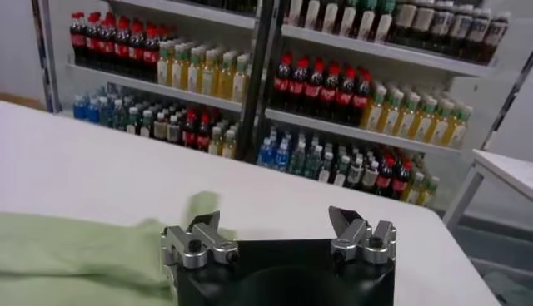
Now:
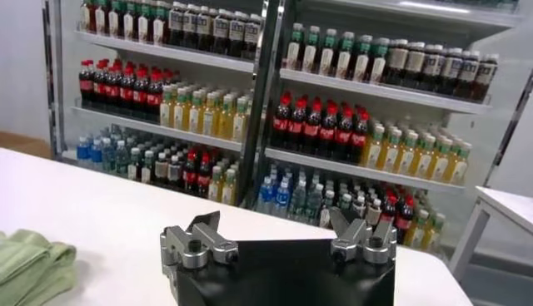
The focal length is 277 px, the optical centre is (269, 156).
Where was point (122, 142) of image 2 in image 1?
[120, 101]
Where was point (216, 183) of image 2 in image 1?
[216, 144]
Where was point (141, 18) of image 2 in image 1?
out of view
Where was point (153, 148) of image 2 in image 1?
[151, 108]
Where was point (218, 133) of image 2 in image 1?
[218, 93]
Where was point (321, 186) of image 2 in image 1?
[320, 148]
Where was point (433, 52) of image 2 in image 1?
[443, 9]
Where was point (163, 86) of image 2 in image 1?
[160, 43]
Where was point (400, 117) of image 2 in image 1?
[403, 79]
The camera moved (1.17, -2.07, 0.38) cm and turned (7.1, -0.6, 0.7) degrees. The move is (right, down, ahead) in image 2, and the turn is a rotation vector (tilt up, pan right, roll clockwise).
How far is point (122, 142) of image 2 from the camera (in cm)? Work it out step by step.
In image 1: (120, 101)
Lens distortion: small
Corrected for the turn = (120, 101) rotated by (-7.1, 0.6, -0.7) degrees = (126, 138)
Shift in x = 126 − 122 = 4 px, too small to triangulate
Depth ≈ 139.4 cm
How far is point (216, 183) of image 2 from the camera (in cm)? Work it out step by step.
In image 1: (216, 144)
Lens distortion: small
Corrected for the turn = (216, 144) rotated by (-7.1, 0.6, -0.7) degrees = (219, 179)
Shift in y = 179 − 183 = -4 px, too small to triangulate
Depth ≈ 134.9 cm
